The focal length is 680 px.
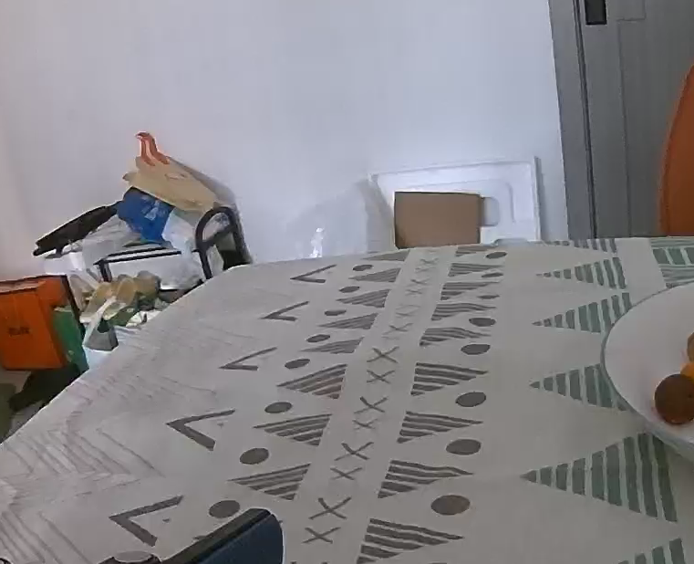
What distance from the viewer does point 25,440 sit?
1.590 ft

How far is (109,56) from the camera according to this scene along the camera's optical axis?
2.123 m

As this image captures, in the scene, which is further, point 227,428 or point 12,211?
point 12,211

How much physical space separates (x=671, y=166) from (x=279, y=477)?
59.8 cm

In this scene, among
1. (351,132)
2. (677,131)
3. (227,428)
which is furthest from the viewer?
(351,132)

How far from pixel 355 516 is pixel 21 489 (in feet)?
0.823

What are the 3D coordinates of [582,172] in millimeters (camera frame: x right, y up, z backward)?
(621, 303, -1746)

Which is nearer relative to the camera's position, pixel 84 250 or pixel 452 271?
pixel 452 271

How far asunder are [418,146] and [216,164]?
0.659 metres

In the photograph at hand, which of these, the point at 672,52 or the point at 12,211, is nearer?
the point at 672,52

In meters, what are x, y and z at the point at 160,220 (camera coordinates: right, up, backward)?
(-0.566, 0.189, -1.997)

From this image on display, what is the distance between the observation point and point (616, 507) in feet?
0.951

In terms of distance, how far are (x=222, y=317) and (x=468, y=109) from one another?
4.437ft

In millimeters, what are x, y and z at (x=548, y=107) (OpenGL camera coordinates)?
(519, 475, -1727)

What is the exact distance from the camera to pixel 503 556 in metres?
0.282

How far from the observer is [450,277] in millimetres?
593

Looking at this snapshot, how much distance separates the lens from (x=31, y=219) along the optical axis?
249.7 cm

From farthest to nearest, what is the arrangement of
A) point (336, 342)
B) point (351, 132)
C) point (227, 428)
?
point (351, 132)
point (336, 342)
point (227, 428)

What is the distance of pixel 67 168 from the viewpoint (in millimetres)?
2345

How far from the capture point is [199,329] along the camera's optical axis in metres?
0.608

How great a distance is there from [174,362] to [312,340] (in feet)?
0.398

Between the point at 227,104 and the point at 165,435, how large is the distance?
174.8 centimetres

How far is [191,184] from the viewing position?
205.0 centimetres
